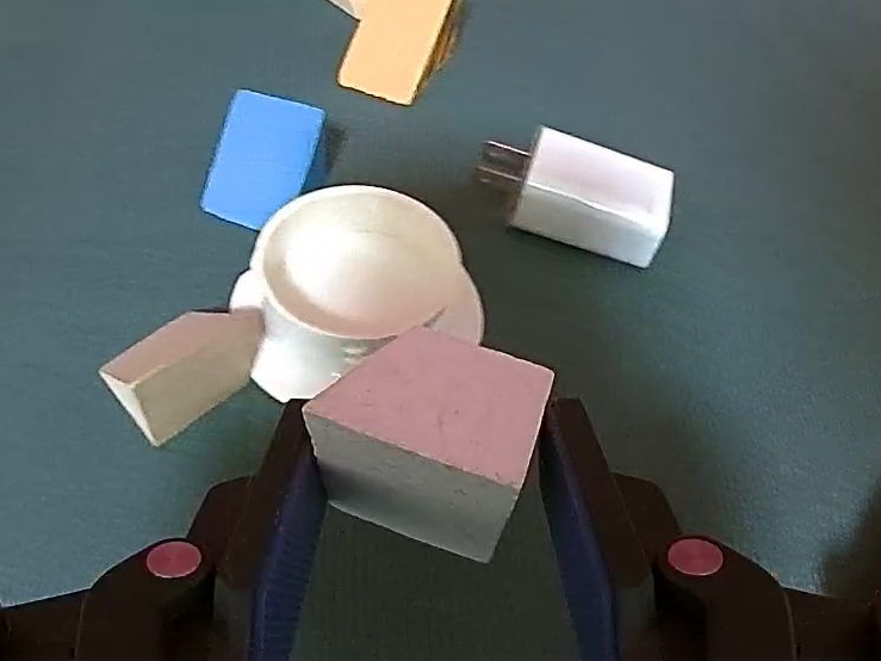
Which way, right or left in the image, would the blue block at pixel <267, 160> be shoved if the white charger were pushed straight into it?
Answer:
left
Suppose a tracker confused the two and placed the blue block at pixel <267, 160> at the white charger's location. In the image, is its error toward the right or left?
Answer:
right
